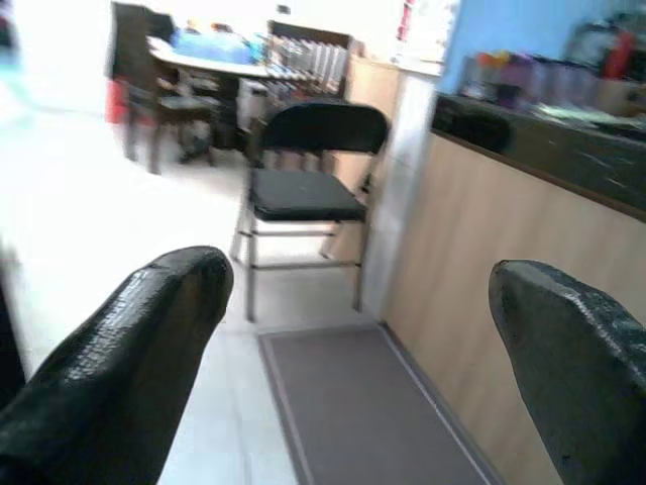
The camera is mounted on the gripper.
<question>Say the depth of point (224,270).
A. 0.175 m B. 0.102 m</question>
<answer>B</answer>
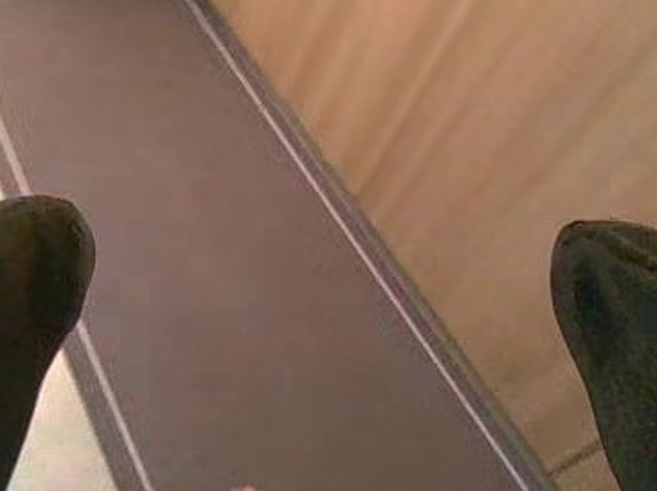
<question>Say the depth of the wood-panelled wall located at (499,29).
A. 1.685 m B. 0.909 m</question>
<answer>B</answer>
